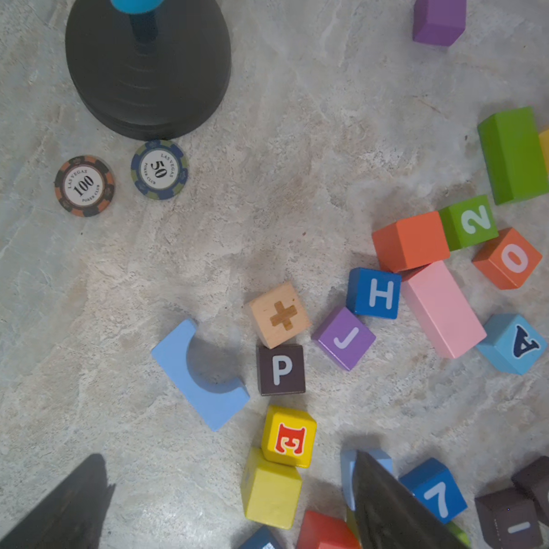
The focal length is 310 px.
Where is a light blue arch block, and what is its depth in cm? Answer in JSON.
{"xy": [218, 401], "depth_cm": 18.1}
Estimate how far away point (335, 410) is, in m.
0.21
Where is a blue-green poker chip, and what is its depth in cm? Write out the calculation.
Pixel: (160, 166)
Opposite edges: (159, 140), (159, 199)
Apparent size = 199 − 140 = 59 px
Actual size ≈ 4.0 cm
Depth = focal length × actual size / apparent size = 310 × 4.0 / 59 = 21.0 cm
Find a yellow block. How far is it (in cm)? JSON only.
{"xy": [270, 481], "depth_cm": 18.0}
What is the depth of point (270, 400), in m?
0.21
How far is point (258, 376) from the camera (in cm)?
20.6
